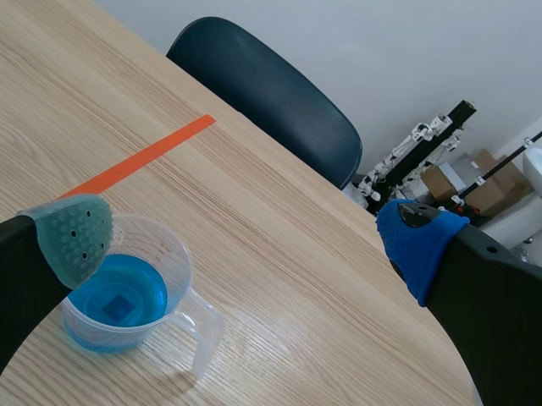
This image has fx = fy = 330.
Of the point at (465, 172) and the point at (468, 92), the camera is farther from the point at (465, 172).
Of the point at (112, 328) and the point at (376, 327), the camera is farther from the point at (376, 327).
Of the point at (229, 112) and the point at (439, 362), the camera is farther from the point at (229, 112).
The scene depth at the point at (92, 102) is forty-four centimetres.
The 3D distance between the point at (439, 362) and the point at (376, 327) comes to eleven centimetres.
